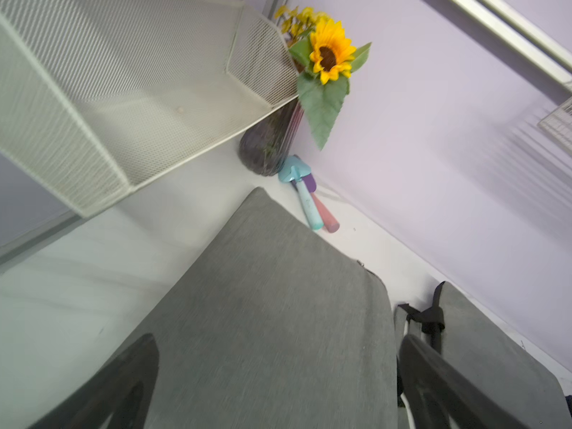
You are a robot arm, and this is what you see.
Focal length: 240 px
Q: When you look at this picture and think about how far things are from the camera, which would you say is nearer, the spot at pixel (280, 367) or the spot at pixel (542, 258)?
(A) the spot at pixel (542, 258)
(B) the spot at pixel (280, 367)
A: B
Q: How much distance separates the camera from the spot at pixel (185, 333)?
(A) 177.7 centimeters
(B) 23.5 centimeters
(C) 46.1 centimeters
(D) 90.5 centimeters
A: B
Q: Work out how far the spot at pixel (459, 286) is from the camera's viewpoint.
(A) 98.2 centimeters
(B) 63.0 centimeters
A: B
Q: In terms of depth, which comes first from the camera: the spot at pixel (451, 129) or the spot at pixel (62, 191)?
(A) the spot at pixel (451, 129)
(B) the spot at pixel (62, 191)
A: B
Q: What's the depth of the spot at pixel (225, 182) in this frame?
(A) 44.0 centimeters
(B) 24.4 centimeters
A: A
